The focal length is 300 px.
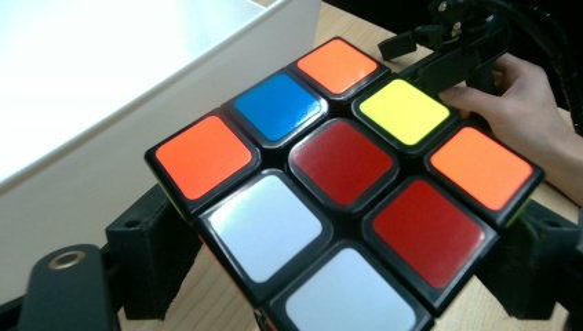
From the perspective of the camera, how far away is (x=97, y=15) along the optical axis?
24.3 centimetres

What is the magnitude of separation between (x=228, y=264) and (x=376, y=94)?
0.043 metres

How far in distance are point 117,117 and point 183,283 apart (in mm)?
150

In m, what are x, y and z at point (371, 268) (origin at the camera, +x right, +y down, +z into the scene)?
(0.012, 0.015, 0.043)

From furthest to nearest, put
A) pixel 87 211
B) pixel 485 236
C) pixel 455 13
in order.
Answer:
pixel 455 13 > pixel 87 211 > pixel 485 236

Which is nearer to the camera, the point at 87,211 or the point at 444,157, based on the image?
the point at 444,157

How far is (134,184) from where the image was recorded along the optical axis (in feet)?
0.374

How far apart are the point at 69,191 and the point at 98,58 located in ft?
0.697

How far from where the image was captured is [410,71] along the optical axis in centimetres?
26.8

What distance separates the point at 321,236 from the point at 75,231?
0.363ft

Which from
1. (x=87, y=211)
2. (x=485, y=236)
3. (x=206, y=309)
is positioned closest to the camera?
(x=485, y=236)

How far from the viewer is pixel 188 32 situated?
12.00 inches

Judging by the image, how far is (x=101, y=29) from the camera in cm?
25.1

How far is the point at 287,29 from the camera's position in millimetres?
161

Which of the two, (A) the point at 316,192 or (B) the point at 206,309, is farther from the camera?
(B) the point at 206,309

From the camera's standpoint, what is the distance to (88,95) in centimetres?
26.6

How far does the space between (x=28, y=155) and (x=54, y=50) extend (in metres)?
0.086

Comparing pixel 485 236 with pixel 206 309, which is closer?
pixel 485 236

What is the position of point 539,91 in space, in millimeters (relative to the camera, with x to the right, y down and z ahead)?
(216, -64, 258)

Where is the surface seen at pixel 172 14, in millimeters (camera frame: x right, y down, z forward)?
(-114, -146, 287)

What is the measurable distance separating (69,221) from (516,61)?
352mm

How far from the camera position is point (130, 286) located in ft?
0.208

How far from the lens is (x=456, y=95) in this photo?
0.892 ft
